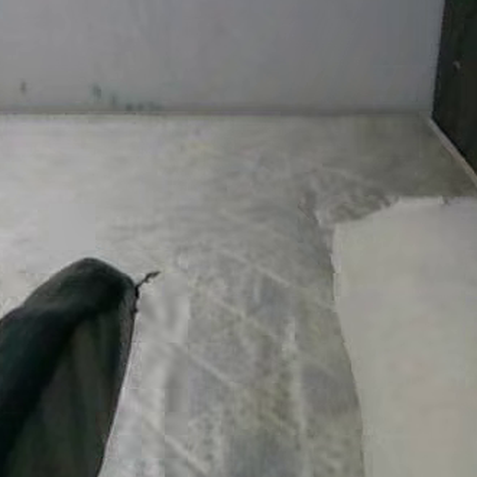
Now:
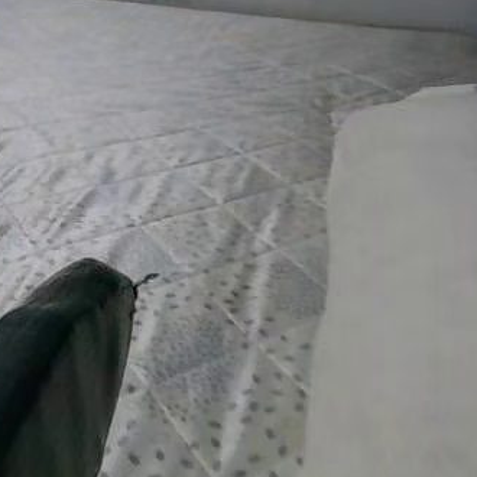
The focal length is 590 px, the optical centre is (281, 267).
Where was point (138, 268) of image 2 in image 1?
[194, 392]
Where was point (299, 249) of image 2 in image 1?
[322, 353]
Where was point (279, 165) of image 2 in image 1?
[284, 271]
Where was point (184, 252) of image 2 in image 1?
[227, 369]
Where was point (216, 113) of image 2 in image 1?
[217, 226]
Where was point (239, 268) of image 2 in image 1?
[276, 378]
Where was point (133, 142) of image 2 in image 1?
[154, 265]
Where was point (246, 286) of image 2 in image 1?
[286, 394]
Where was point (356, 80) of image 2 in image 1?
[329, 174]
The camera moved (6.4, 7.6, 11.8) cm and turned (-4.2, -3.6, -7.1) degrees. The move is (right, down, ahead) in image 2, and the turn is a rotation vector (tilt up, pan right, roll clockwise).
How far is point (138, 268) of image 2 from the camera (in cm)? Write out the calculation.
Match in image 1: (194, 392)
Lens distortion: small
Without the rotation = (194, 392) rotated by (4.2, 3.6, 7.1) degrees = (221, 338)
Parallax in x = 221 − 138 = 83 px
Pixels from centre = 221 − 281 = -60 px
Depth = (focal length × move right − pixels from centre × move ahead) / parallax = (590 × 6.4 − (-60) × 11.8) / 83 = (3776 − (-708)) / 83 = 4484 / 83 = 54.0 cm
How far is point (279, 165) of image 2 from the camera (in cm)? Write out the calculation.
Match in image 1: (284, 271)
Lens distortion: small
Without the rotation = (284, 271) rotated by (4.2, 3.6, 7.1) degrees = (323, 230)
Parallax in y = 230 − 165 = 65 px
Pixels from centre = 230 − 267 = -37 px
Depth = (focal length × move down − pixels from centre × move ahead) / parallax = (590 × 7.6 − (-37) × 11.8) / 65 = (4484 − (-436.6)) / 65 = 4920.6 / 65 = 75.7 cm
